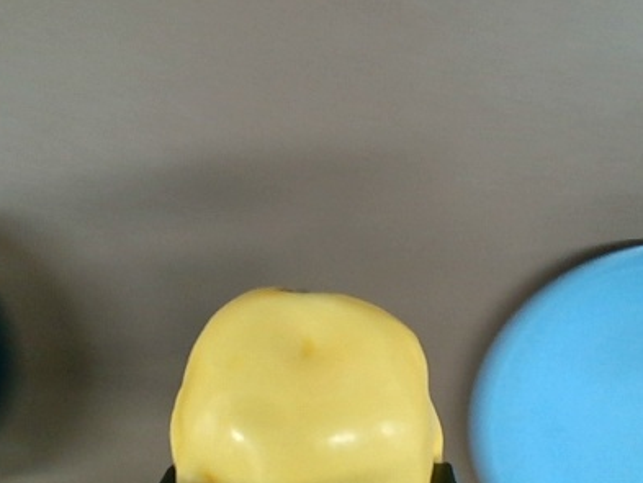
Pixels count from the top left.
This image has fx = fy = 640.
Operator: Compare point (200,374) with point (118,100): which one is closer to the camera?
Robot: point (200,374)
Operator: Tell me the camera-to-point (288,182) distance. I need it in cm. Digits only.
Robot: 34.4
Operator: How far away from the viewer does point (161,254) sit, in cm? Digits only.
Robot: 36.5
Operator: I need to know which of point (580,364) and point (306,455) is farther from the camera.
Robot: point (580,364)
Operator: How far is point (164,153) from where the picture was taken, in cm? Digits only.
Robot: 35.2
